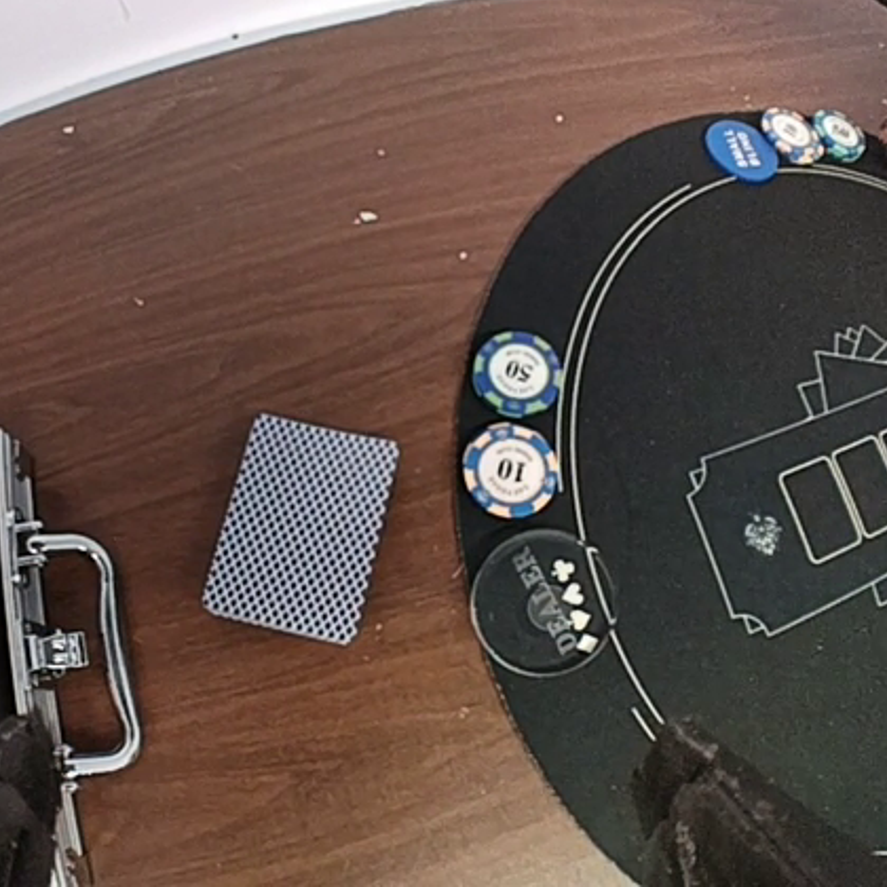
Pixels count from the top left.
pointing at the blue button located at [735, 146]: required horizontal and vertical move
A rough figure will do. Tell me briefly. 235 millimeters right and 76 millimeters up, roughly.
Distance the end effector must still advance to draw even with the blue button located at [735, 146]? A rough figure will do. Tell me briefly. 336 millimeters or so.
